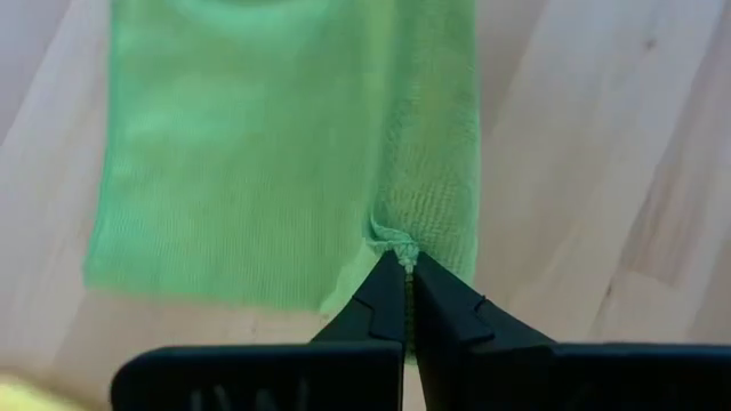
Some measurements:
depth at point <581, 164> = 214 millimetres
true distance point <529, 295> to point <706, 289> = 97 millimetres
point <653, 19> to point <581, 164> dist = 98 millimetres
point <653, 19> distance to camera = 218 millimetres
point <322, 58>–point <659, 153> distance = 207 millimetres
